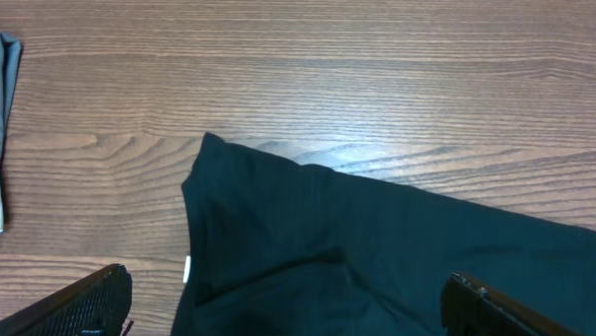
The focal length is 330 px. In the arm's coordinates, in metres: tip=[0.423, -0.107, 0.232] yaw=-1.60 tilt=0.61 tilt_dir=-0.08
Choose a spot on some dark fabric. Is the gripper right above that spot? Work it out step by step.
Dark fabric: pixel (329, 249)
Where the gripper would land: (279, 238)
Gap right in the picture ≈ 0.050 m
Gap up in the picture ≈ -0.011 m
Picture right, in the arm's axes = (cos(yaw), sin(yaw)) = (cos(-1.60), sin(-1.60)) = (-0.029, -1.000)
Picture up, in the arm's axes = (-sin(yaw), cos(yaw)) = (1.000, -0.029)
Move = gap right × picture right + gap up × picture up = 0.050 × (-0.029, -1.000) + (-0.011) × (1.000, -0.029) = (-0.012, -0.050) m
New position = tip + move = (0.423, -0.107) + (-0.012, -0.050) = (0.411, -0.157) m
Distance to move = √((-0.012)² + (-0.050)²) = 0.051 m
Lined up (within 0.02 m)? 0.051 ≥ 0.02, so no
